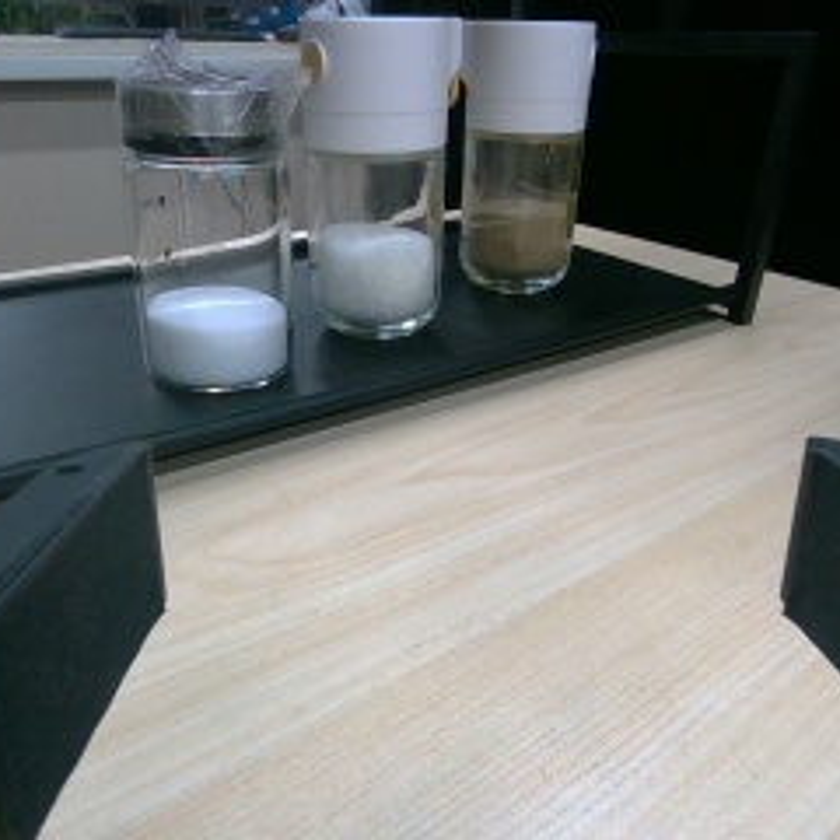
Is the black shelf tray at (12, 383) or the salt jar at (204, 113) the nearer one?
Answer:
the salt jar
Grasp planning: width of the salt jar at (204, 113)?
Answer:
about 5.2 cm
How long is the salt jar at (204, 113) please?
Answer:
about 11.1 cm
